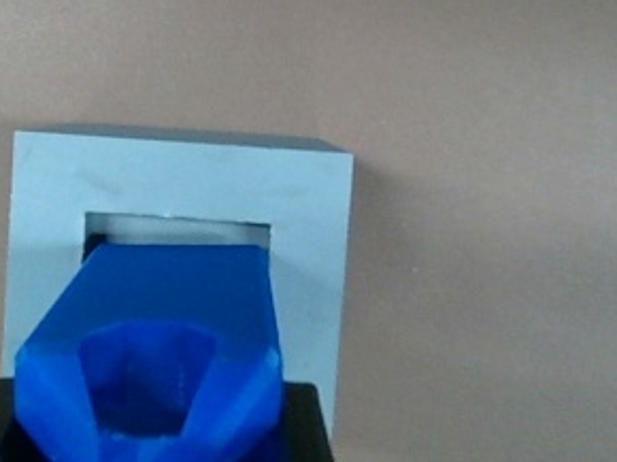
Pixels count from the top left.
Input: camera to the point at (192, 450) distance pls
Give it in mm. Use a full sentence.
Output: From the viewpoint of this photo, the point at (192, 450) is 136 mm away.
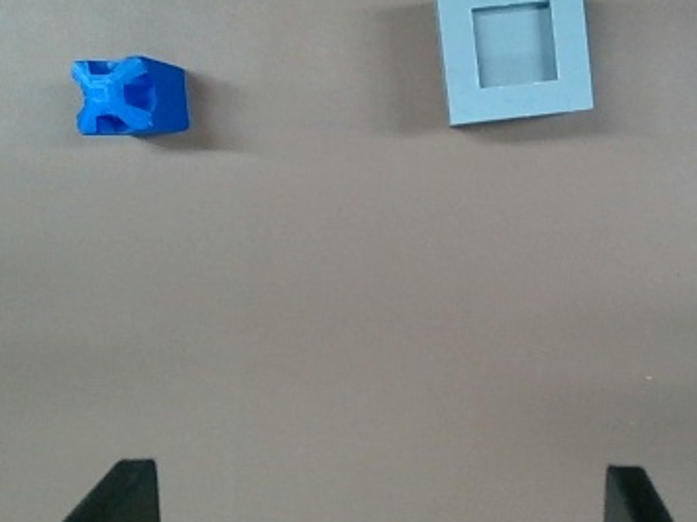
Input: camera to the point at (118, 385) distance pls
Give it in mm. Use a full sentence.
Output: From the viewpoint of this photo, the point at (118, 385) is 588 mm away.
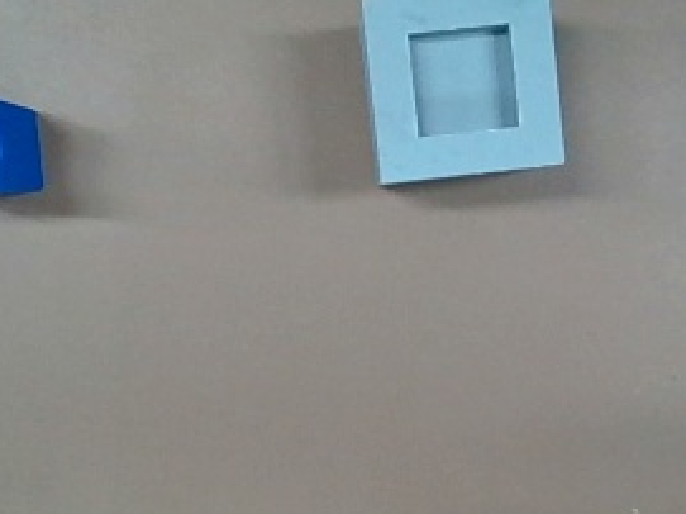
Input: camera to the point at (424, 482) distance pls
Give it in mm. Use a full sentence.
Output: From the viewpoint of this photo, the point at (424, 482) is 559 mm away.
